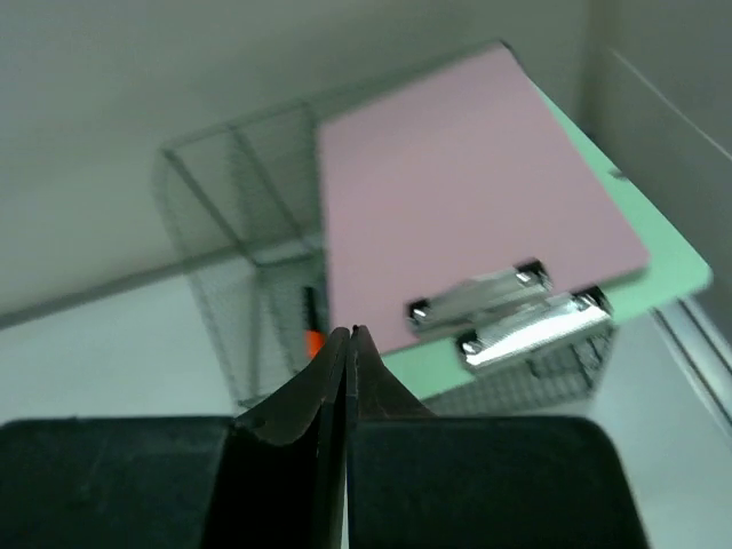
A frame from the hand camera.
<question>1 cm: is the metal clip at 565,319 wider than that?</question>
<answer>Yes</answer>
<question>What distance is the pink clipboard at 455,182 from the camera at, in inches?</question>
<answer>Approx. 14.9 in</answer>
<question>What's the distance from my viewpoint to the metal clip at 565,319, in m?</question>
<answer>Approx. 0.277 m</answer>
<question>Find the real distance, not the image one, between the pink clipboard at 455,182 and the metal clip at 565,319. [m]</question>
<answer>Approx. 0.155 m</answer>
